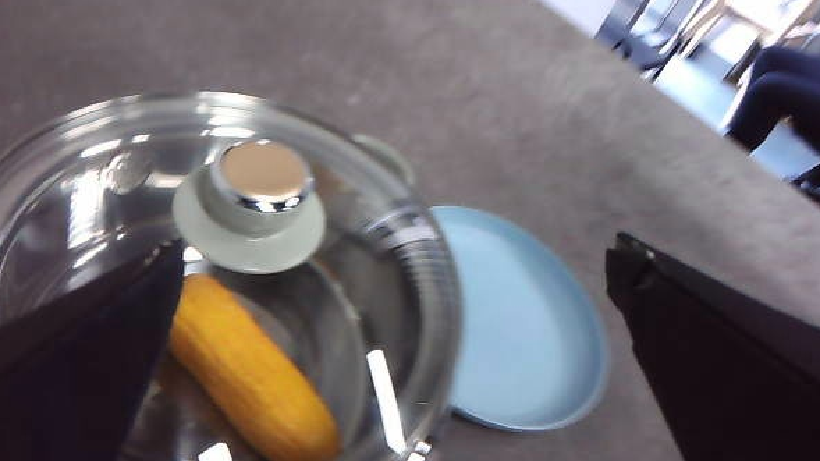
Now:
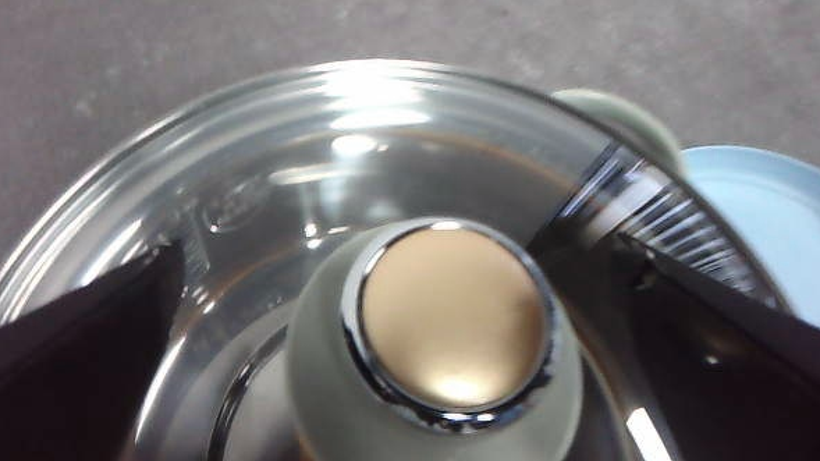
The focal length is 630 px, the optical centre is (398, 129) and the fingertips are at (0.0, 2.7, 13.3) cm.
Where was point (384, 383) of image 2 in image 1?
[231, 194]
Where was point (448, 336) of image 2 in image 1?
[263, 181]
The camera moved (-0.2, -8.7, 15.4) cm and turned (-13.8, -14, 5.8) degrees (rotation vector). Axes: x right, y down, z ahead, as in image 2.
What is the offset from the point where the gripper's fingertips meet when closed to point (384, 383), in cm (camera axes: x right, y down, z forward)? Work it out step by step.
Same point in image 1: (231, 194)
Lens distortion: small
With the camera's turn undone = (231, 194) rotated by (13.8, 14, -5.8) degrees = (388, 50)
Parallax in y = 50 - 383 = -333 px
Pixels from centre = 50 - 129 = -79 px
Depth = (focal length * move down - pixels from centre * move ahead) / parallax = (630 * (-8.7) - (-79) * 15.4) / (-333) = (-5481 - (-1216.6)) / (-333) = -4264.4 / (-333) = 12.8 cm
Right of the camera = (x - centre x) * depth / focal length = (384 - 398) * 12.8 / 630 = -0.3 cm
Down from the camera = (y - centre y) * depth / focal length = (383 - 129) * 12.8 / 630 = 5.2 cm
From the fingertips = (right, down, depth) - fingertips = (-0.3, 5.2, 12.8) - (0.0, 2.7, 13.3) = (-0.3, 2.5, -0.5) cm
Is that point where the fingertips would close? no
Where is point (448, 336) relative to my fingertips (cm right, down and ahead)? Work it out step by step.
Same point in image 1: (263, 181)
Lens distortion: small
With the camera's turn undone = (263, 181) rotated by (13.8, 14, -5.8) degrees = (417, 34)
Parallax in y = 34 - 336 = -302 px
Pixels from centre = 34 - 129 = -95 px
Depth = (focal length * move down - pixels from centre * move ahead) / parallax = (630 * (-8.7) - (-95) * 15.4) / (-302) = (-5481 - (-1463)) / (-302) = -4018 / (-302) = 13.3 cm
Right of the camera = (x - centre x) * depth / focal length = (448 - 398) * 13.3 / 630 = 1.1 cm
Down from the camera = (y - centre y) * depth / focal length = (336 - 129) * 13.3 / 630 = 4.4 cm
From the fingertips = (right, down, depth) - fingertips = (1.1, 4.4, 13.3) - (0.0, 2.7, 13.3) = (1.1, 1.7, 0.0) cm
Is that point where the fingertips would close? maybe
